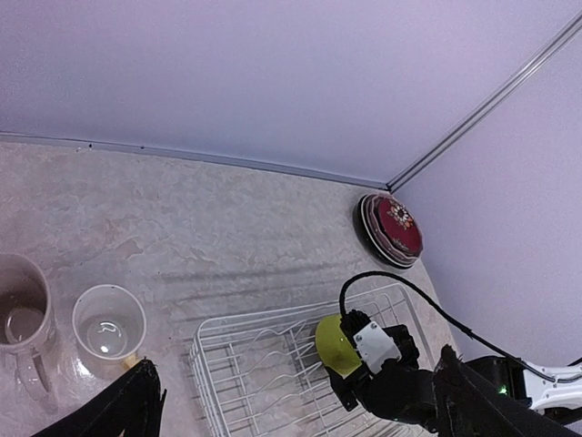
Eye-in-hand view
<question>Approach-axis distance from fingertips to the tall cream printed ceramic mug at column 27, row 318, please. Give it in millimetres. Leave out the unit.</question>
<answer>148</answer>
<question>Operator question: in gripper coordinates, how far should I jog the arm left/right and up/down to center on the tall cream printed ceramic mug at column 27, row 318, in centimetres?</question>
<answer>33.0 to the left, 15.2 down</answer>
